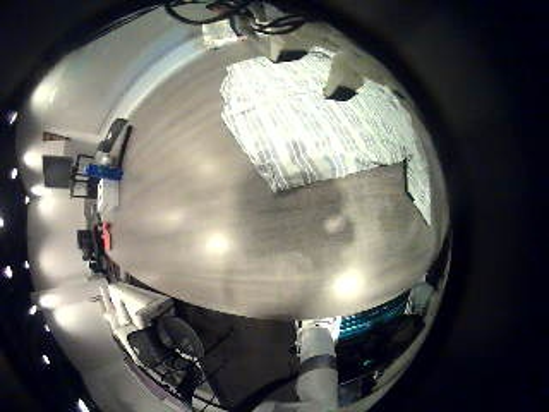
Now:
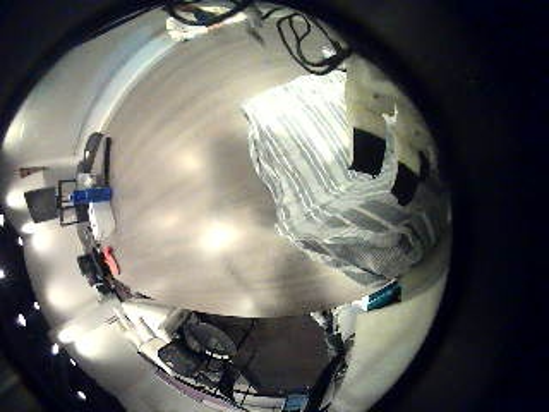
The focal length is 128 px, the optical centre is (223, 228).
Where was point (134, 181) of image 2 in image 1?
[144, 166]
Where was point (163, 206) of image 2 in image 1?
[160, 191]
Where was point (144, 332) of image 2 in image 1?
[123, 316]
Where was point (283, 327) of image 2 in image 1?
[259, 343]
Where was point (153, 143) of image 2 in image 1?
[166, 137]
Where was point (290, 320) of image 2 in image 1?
[267, 338]
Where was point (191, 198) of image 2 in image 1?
[182, 186]
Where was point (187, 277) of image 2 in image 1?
[165, 257]
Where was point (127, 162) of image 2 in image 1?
[142, 149]
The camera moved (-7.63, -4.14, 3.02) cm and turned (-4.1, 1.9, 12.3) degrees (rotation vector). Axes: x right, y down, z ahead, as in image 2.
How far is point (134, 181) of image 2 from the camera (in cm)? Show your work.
Match in image 1: (144, 166)
Lens distortion: too large to triangulate
Estimated depth ≈ 41.6 cm
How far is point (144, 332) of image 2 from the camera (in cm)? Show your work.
Match in image 1: (123, 316)
Lens distortion: too large to triangulate
Estimated depth ≈ 147.2 cm
